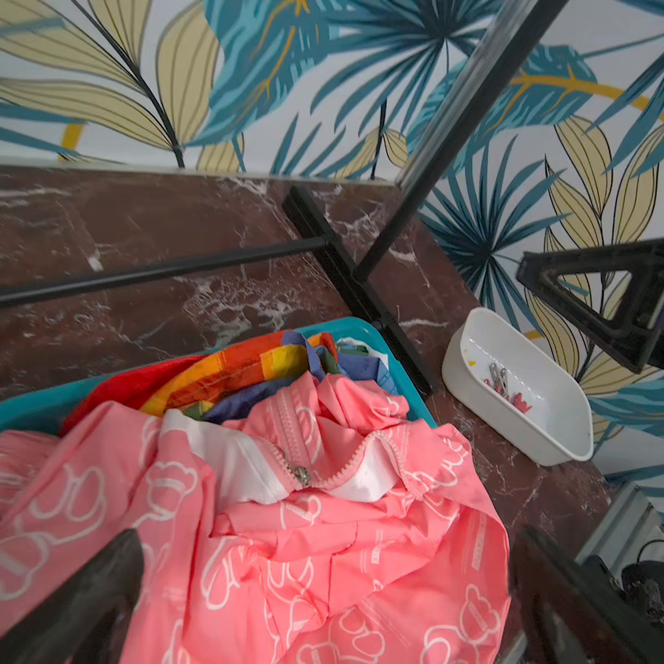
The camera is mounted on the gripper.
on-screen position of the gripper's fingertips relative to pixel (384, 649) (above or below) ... above
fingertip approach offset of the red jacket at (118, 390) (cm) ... 15.2
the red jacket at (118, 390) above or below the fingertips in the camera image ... above
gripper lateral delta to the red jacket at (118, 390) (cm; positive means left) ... 14.6
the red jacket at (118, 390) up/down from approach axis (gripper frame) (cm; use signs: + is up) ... -6.4
